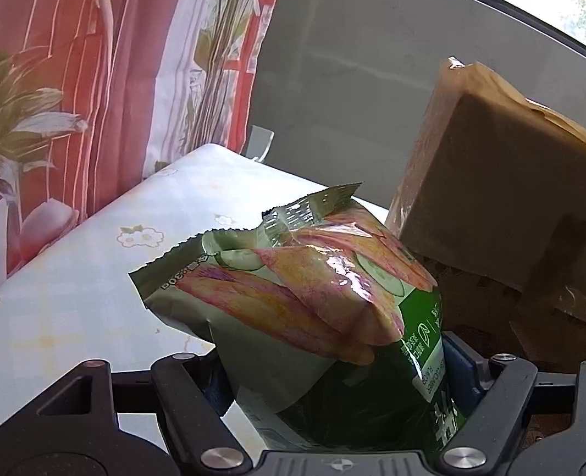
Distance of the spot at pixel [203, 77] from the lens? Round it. 23 inches
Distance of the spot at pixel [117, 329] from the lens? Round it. 11 inches
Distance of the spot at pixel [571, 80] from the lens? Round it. 50 inches
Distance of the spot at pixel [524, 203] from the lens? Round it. 9 inches
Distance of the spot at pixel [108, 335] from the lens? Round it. 11 inches
